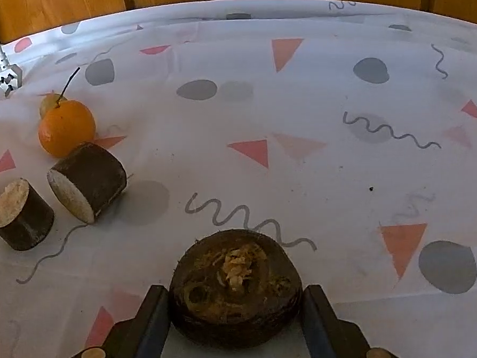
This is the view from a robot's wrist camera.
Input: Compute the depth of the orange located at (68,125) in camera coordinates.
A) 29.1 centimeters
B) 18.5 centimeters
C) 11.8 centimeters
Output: B
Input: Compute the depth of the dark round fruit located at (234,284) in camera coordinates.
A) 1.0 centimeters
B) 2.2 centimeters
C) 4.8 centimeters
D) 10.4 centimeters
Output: D
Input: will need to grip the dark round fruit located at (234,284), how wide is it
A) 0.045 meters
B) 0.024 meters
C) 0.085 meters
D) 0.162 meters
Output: A
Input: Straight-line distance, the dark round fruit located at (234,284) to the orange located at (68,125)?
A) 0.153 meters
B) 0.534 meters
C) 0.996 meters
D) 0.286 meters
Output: A
